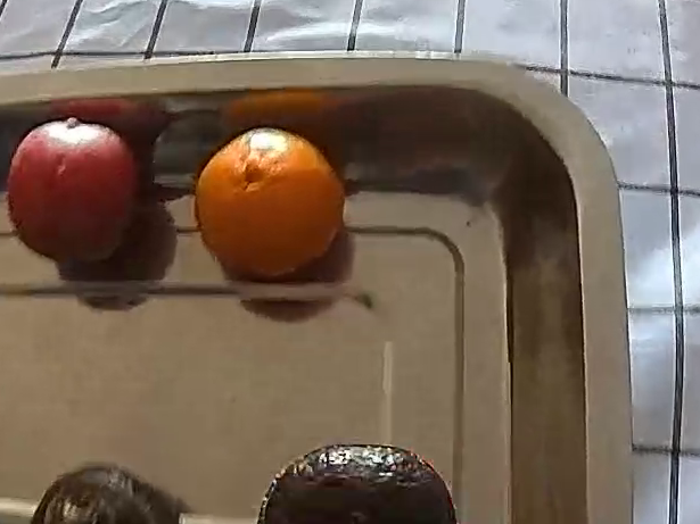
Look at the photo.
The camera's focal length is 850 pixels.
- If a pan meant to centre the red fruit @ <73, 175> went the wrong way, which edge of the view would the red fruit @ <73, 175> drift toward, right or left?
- Left
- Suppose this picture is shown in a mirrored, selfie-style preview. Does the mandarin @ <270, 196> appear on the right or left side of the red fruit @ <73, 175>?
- Left
